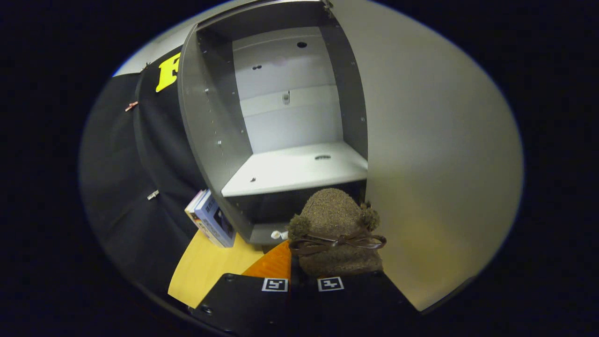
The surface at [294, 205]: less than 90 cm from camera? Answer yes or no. yes
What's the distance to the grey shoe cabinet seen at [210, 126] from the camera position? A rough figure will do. about 29 cm
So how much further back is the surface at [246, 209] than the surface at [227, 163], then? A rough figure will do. about 6 cm
